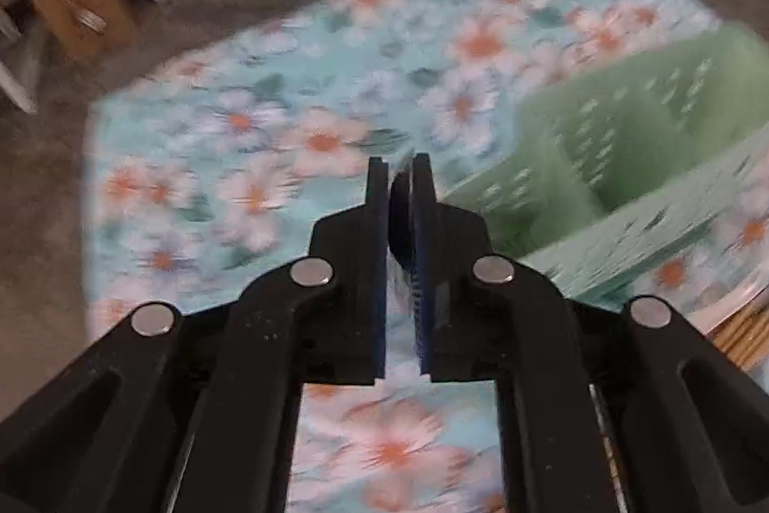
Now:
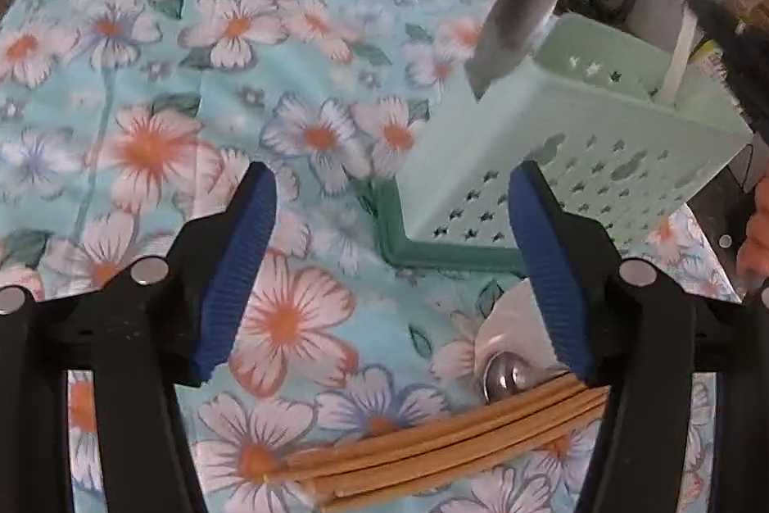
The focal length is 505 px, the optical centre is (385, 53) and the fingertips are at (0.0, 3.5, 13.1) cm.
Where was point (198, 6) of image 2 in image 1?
[219, 194]
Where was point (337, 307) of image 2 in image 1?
[429, 428]
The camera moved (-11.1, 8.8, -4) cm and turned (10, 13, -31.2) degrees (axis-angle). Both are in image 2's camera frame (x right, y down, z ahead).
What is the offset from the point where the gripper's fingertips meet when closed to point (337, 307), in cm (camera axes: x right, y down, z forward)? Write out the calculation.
Same point in image 1: (429, 428)
Lens distortion: too large to triangulate
Estimated depth ≈ 20.2 cm
Right of the camera ≈ -2.1 cm
Down from the camera ≈ 11.2 cm
From the fingertips = (right, down, depth) − fingertips = (-2.1, 11.2, 20.2) − (0.0, 3.5, 13.1) = (-2.1, 7.7, 7.1) cm
Between the fingers? no
